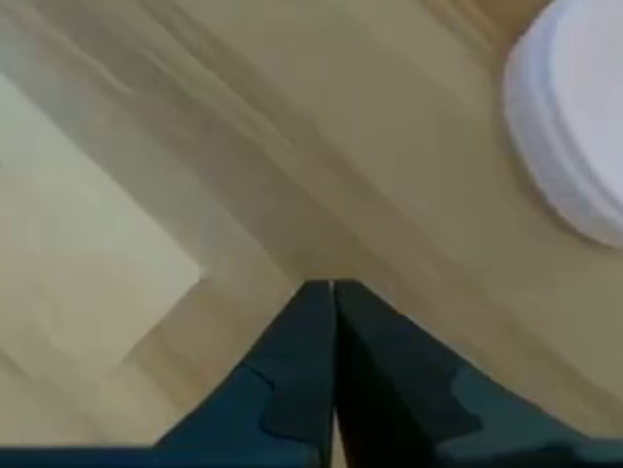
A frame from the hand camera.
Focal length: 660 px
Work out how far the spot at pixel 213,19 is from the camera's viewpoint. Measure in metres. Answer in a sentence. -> The z-distance from the camera to the spot at pixel 213,19 is 0.208 m.
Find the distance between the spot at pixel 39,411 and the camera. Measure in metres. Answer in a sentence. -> The distance from the camera to the spot at pixel 39,411 is 0.189 m.
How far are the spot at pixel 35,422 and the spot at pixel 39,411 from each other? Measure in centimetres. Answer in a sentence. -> The Euclidean distance from the spot at pixel 35,422 to the spot at pixel 39,411 measures 0.3 cm.
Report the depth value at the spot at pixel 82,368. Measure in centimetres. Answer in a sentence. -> From the viewpoint of this photo, the spot at pixel 82,368 is 19.1 cm away.
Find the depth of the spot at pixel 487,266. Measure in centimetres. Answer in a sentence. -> The depth of the spot at pixel 487,266 is 20.1 cm.
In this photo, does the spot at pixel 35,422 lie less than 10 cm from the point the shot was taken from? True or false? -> False
